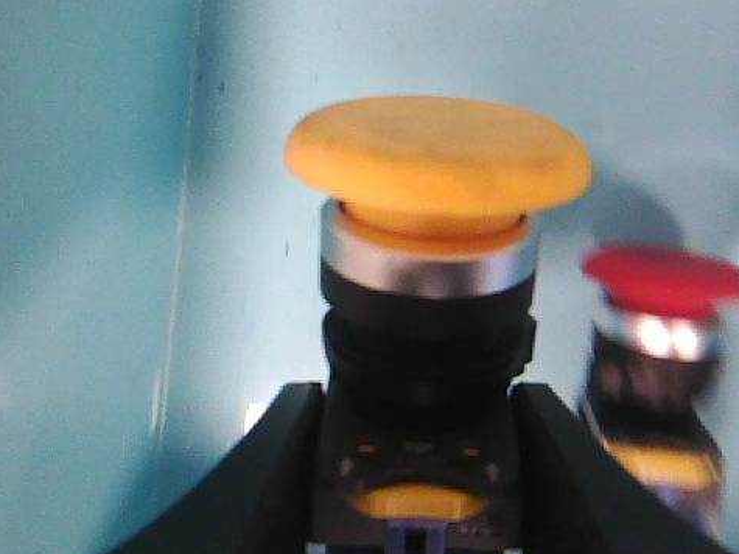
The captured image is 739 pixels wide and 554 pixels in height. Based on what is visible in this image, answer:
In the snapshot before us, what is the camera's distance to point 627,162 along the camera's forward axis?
0.19m

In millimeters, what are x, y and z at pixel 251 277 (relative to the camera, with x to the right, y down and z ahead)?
(-32, 0, 210)

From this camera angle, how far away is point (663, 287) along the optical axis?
160 millimetres

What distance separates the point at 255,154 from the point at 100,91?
0.145 feet

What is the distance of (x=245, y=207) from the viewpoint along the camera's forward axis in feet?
0.68

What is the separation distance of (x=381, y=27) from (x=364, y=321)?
11.9cm

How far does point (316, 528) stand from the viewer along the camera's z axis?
0.317 feet

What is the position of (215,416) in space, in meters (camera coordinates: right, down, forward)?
(-0.043, 0.039, 0.219)

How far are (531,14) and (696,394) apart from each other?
0.328 ft

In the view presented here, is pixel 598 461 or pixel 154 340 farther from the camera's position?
pixel 154 340

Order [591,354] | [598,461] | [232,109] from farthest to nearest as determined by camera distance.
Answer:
[232,109]
[591,354]
[598,461]

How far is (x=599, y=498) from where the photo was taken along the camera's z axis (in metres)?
0.08

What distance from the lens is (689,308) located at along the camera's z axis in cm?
16.0

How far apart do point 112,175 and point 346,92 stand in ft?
0.20

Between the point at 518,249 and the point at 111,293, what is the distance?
0.12 m

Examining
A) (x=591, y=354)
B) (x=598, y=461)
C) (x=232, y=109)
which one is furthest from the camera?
(x=232, y=109)

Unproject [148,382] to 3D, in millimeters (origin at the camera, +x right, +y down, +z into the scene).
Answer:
(-60, 29, 216)

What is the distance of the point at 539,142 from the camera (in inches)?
3.81

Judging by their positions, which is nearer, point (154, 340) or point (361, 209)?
point (361, 209)

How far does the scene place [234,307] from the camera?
0.21 m

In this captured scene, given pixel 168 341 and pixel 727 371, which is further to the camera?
pixel 168 341

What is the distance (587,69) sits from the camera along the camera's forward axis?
0.618ft

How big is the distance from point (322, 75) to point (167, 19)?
40mm
